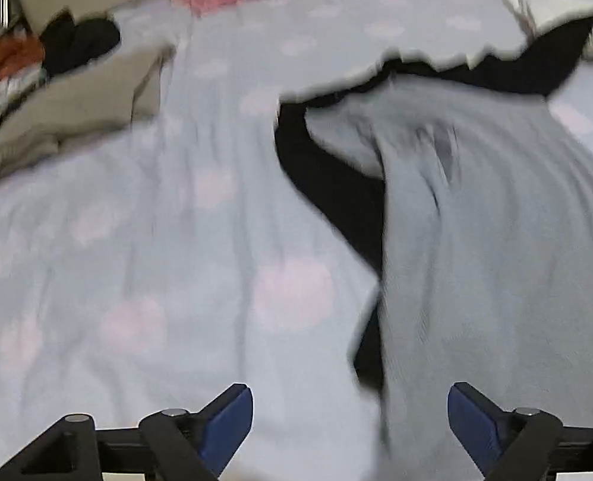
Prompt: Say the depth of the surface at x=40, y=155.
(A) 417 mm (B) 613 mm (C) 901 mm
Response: B

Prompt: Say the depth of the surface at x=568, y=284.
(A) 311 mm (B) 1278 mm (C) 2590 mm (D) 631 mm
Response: A

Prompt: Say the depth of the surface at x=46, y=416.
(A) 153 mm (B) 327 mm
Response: B

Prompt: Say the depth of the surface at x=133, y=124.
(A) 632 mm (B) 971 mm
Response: A

